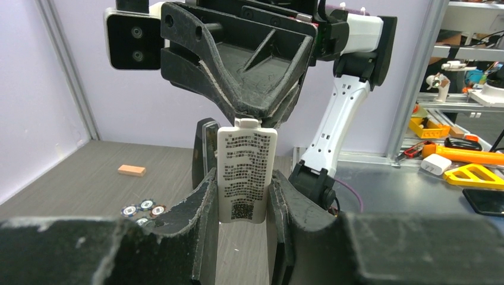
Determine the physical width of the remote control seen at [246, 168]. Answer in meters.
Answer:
~0.023 m
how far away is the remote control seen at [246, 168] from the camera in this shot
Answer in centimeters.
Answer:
~11.1 cm
